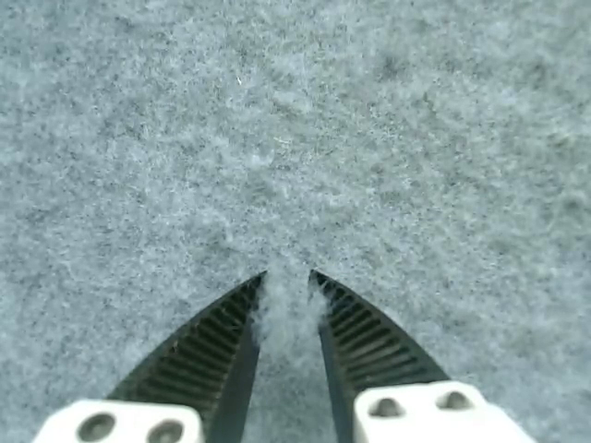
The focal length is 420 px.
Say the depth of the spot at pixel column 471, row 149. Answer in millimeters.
The camera sees the spot at pixel column 471, row 149 at a depth of 131 millimetres.
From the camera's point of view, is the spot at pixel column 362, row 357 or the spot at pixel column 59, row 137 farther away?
Comparing the spot at pixel column 362, row 357 and the spot at pixel column 59, row 137, the more distant object is the spot at pixel column 59, row 137.
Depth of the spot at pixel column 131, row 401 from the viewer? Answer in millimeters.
The distance from the camera to the spot at pixel column 131, row 401 is 74 millimetres.
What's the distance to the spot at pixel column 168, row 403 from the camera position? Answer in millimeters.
Seen from the camera, the spot at pixel column 168, row 403 lies at a depth of 75 millimetres.
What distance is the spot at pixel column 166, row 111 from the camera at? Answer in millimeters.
Measured from the camera, the spot at pixel column 166, row 111 is 143 millimetres away.
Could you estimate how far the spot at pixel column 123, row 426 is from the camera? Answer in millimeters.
The spot at pixel column 123, row 426 appears at a camera distance of 64 millimetres.
